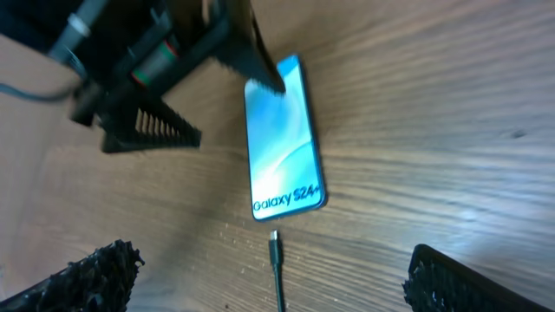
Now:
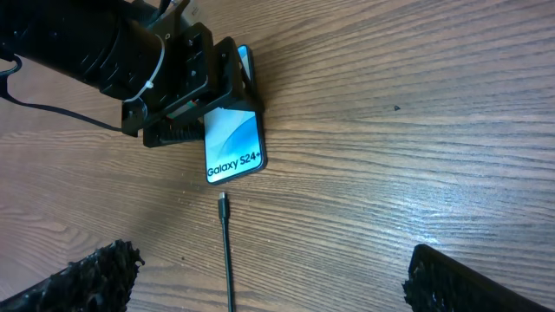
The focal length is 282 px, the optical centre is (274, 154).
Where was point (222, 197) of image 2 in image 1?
[274, 236]
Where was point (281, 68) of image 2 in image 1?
[344, 82]
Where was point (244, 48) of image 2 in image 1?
[294, 57]
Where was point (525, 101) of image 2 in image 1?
out of view
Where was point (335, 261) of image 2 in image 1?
out of view
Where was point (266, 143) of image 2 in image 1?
[327, 173]
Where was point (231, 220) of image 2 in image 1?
[286, 267]
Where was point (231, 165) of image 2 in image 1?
[282, 200]
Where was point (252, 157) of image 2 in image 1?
[310, 191]
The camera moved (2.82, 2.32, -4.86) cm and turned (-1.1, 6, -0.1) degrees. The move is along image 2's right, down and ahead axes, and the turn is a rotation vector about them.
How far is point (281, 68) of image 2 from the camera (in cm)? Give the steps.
Same point in image 1: (344, 82)
Lens distortion: small
With the camera's turn undone = (344, 82) rotated by (1.1, -6, 0.1) degrees = (314, 78)
Shift in x = 314 - 281 = 33 px
Pixels from centre = 314 - 274 = 40 px
Depth = (focal length · move right - pixels from centre · move ahead) / shift = (282 · 2.82 - 40 · (-4.86)) / 33 = (795.24 - (-194.4)) / 33 = 989.64 / 33 = 30.0 cm
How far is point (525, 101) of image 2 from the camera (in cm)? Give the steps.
Same point in image 1: out of view, so can't triangulate
Estimated depth ≈ 19.1 cm
